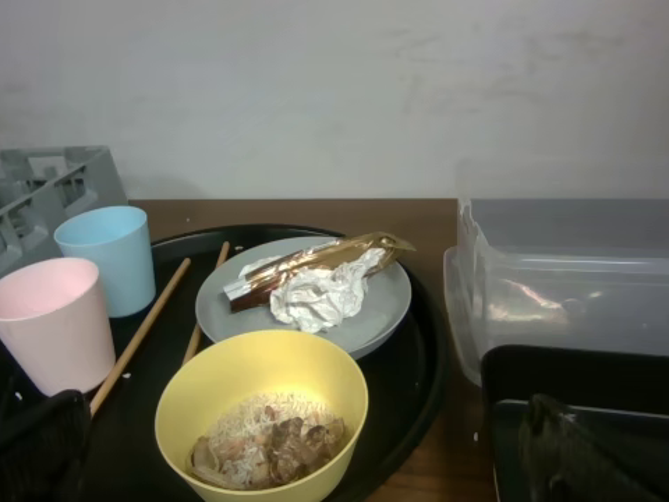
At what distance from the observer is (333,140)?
1.980 feet

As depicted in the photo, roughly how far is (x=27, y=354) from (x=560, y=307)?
0.346 m

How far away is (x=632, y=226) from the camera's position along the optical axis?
0.466 m

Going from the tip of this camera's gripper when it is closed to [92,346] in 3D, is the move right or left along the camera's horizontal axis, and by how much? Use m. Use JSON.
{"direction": "left", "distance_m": 0.168}

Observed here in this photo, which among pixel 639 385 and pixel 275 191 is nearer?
pixel 639 385

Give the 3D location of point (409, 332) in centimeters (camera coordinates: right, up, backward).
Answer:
(6.0, -6.7, -37.5)

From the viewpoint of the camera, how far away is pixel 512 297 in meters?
0.285

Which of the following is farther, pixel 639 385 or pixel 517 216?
pixel 517 216

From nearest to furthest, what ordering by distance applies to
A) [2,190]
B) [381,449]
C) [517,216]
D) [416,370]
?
[381,449]
[416,370]
[517,216]
[2,190]

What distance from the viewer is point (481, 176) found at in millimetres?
607

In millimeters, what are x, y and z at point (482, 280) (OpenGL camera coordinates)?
(92, -19, -289)

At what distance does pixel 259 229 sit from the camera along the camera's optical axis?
0.516 meters

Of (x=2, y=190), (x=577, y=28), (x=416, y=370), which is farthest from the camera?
(x=2, y=190)

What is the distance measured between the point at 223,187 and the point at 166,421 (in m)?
0.443

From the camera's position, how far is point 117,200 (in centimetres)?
56.0

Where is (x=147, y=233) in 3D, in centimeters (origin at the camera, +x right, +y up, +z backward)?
(-16.9, 1.6, -39.7)

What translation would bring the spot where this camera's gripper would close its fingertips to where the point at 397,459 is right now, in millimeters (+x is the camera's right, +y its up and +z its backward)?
(41, -80, -156)

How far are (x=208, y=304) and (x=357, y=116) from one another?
1.068 ft

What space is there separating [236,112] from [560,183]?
43.3cm

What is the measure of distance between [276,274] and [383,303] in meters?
0.098

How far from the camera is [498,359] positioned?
0.968ft

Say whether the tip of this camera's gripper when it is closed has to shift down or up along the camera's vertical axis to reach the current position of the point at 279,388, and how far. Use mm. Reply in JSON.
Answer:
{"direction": "down", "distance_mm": 59}

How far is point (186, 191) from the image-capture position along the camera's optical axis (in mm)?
658

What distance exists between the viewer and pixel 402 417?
301 mm

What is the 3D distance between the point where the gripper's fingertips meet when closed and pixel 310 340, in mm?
205

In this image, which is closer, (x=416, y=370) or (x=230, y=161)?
(x=416, y=370)

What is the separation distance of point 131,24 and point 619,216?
1.977 feet
